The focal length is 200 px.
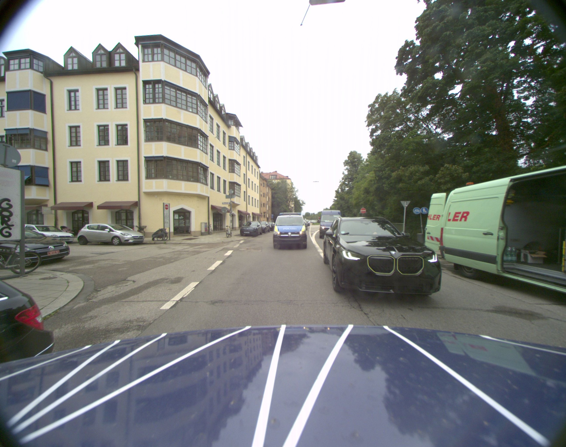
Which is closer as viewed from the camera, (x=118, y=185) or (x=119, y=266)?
(x=119, y=266)

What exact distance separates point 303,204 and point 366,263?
243 ft

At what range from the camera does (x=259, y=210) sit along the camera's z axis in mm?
48282

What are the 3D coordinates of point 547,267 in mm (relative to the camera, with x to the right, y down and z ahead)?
(5913, 928, 4458)

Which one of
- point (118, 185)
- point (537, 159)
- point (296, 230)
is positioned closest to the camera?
point (296, 230)

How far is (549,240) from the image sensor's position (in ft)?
15.0

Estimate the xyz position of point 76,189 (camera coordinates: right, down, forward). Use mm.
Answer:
(-18617, -3211, 17853)

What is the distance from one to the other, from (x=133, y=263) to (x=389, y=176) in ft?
64.8

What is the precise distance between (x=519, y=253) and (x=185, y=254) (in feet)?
39.2

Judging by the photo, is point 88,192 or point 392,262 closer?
point 392,262

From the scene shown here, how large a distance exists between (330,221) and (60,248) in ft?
55.8

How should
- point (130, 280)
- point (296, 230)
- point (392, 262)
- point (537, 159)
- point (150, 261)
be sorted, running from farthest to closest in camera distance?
point (537, 159) > point (296, 230) > point (150, 261) > point (130, 280) > point (392, 262)

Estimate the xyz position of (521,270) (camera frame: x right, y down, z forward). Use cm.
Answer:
(535, 101, 448)

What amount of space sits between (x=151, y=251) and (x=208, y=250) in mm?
3017

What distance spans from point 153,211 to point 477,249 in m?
20.5

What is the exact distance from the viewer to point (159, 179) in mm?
17090

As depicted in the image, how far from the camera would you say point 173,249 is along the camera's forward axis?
12.0 meters

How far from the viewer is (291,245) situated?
10.4 m

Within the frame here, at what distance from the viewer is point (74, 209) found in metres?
17.1

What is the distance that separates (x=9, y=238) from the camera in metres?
5.28

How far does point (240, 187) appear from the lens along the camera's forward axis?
30745mm

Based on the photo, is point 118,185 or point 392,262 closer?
point 392,262

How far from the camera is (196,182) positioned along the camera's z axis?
18.6 metres
